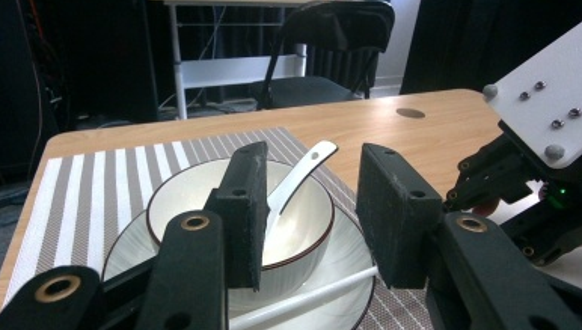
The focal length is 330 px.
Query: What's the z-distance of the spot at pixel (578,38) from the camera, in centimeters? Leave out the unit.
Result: 14.8
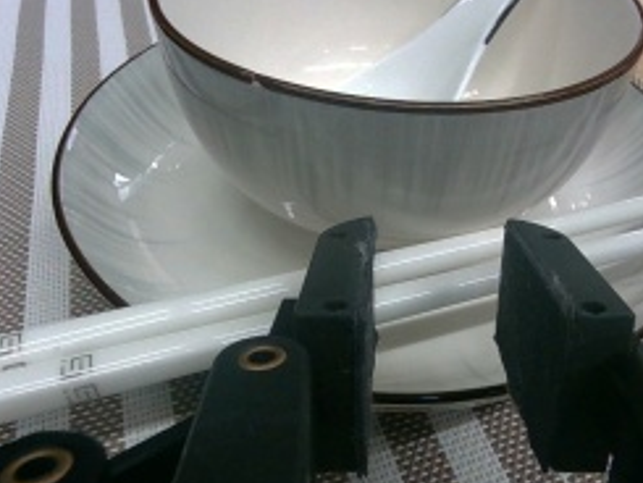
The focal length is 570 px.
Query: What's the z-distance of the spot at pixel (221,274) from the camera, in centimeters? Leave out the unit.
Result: 15.9
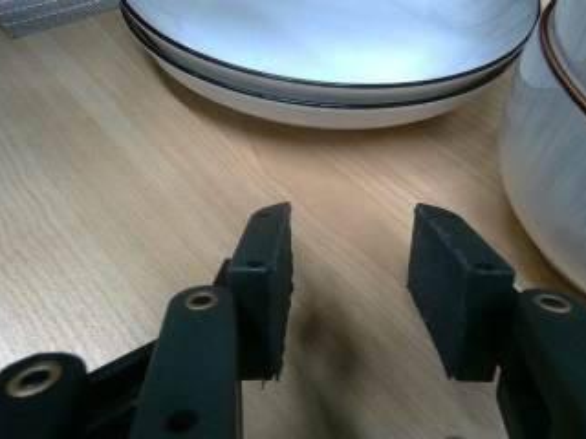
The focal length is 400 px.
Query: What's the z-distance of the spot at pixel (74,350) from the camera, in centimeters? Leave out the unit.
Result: 10.9
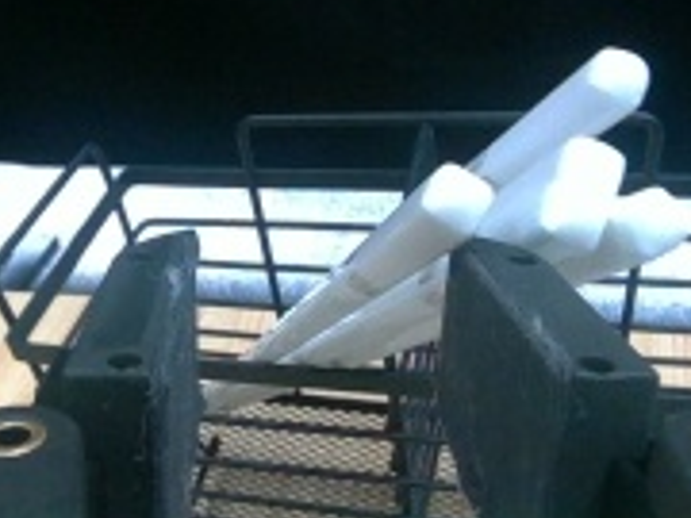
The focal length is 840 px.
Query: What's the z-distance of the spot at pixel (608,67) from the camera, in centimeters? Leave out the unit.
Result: 10.5
